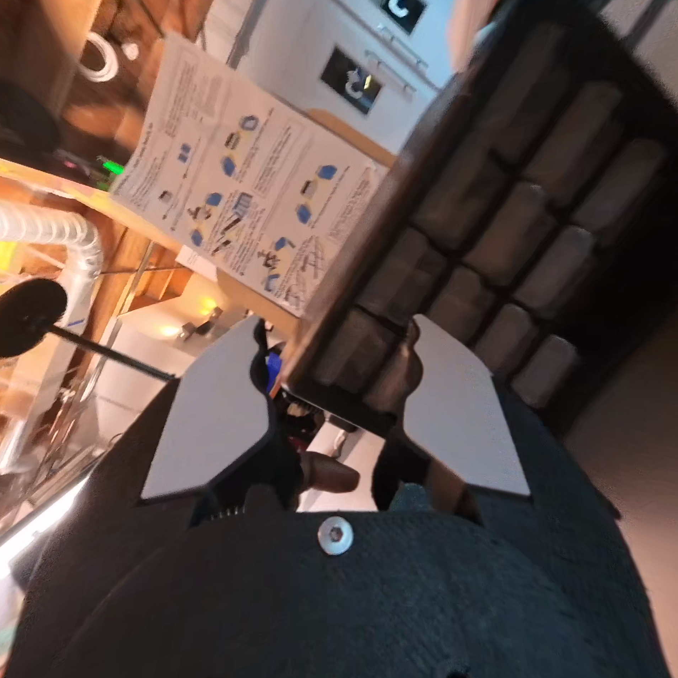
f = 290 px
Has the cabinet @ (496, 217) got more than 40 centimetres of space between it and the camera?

no

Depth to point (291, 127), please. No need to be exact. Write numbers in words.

forty-six centimetres

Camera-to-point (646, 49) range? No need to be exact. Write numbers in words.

thirty-seven centimetres

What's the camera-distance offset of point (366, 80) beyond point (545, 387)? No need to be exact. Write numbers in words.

three hundred seventy-five centimetres

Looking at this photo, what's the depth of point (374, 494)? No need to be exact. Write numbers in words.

thirty-eight centimetres

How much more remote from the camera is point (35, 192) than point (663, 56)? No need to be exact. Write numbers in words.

two hundred one centimetres

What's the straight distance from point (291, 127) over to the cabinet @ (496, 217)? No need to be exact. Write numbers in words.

forty-two centimetres

